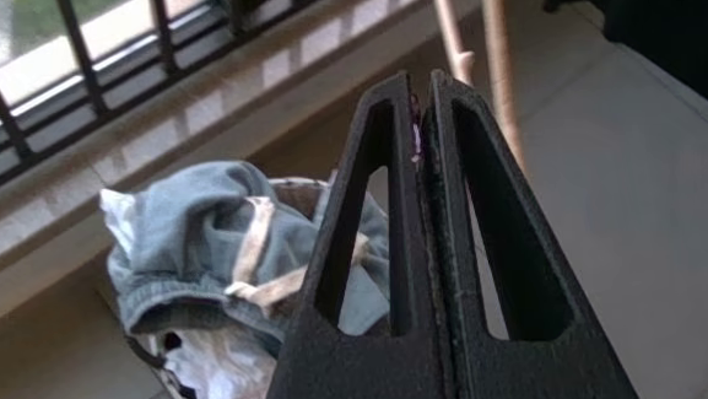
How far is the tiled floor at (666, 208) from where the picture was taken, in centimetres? 162.5 centimetres
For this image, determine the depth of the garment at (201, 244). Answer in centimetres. 102.0 centimetres
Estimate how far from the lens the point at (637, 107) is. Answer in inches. 68.2 inches
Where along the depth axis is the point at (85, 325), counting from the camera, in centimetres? 142.6 centimetres
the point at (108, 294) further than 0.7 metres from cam yes
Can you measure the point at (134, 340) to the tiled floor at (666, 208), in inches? 43.2 inches
